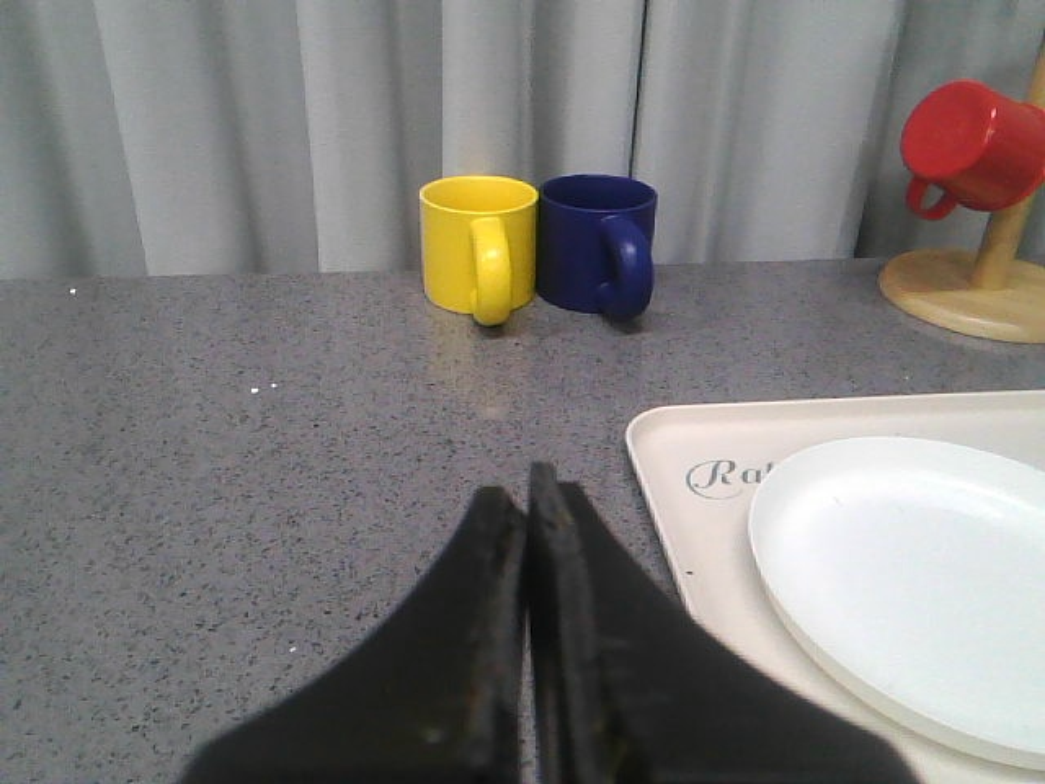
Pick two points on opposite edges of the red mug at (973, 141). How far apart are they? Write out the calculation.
Actual size ~ 8.2 cm
Edges: (973, 82), (973, 208)
Size in the image = 208 - 82 = 126 px
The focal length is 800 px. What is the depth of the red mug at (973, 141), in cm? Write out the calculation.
Distance from the camera = focal length * actual size / size in the image = 800 * 8.2 / 126 = 52.1 cm
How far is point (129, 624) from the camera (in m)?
0.338
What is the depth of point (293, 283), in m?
0.644
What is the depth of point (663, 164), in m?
0.638
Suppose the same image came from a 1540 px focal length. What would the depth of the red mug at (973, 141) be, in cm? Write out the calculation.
Distance from the camera = focal length * actual size / size in the image = 1540 * 8.2 / 126 = 100.2 cm
